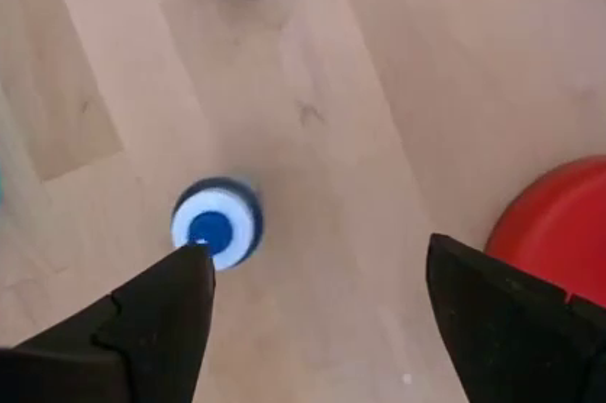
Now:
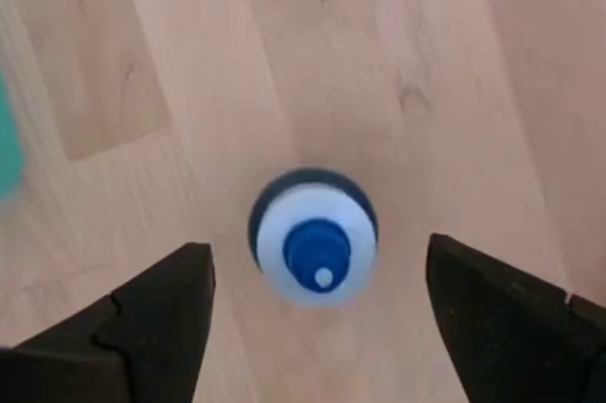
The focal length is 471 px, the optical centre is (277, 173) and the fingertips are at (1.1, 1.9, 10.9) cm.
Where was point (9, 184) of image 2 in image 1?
out of view
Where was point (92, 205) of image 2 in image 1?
[62, 216]
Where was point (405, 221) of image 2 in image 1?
[310, 211]
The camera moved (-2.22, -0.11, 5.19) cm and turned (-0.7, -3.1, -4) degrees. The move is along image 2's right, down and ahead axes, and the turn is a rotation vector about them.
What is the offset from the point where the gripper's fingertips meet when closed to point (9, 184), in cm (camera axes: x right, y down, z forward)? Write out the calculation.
In image 1: out of view, so can't triangulate
Depth ≈ 19.0 cm
Right of the camera = (x - centre x) * depth / focal length = (9 - 277) * 19.0 / 471 = -10.8 cm
Down from the camera = (y - centre y) * depth / focal length = (184 - 173) * 19.0 / 471 = 0.4 cm
Offset = (right, down, depth) - fingertips = (-10.8, 0.4, 19.0) - (1.1, 1.9, 10.9) = (-11.9, -1.5, 8.1) cm
Between the fingers? no
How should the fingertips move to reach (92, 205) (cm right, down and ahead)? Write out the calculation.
In image 1: (62, 216)
Lens distortion: small, but the parallax is too slight for a reliable depth
Depth ≈ 19.7 cm
Right of the camera = (x - centre x) * depth / focal length = (92 - 277) * 19.7 / 471 = -7.7 cm
Down from the camera = (y - centre y) * depth / focal length = (205 - 173) * 19.7 / 471 = 1.3 cm
Offset = (right, down, depth) - fingertips = (-7.7, 1.3, 19.7) - (1.1, 1.9, 10.9) = (-8.8, -0.6, 8.8) cm
Between the fingers? no
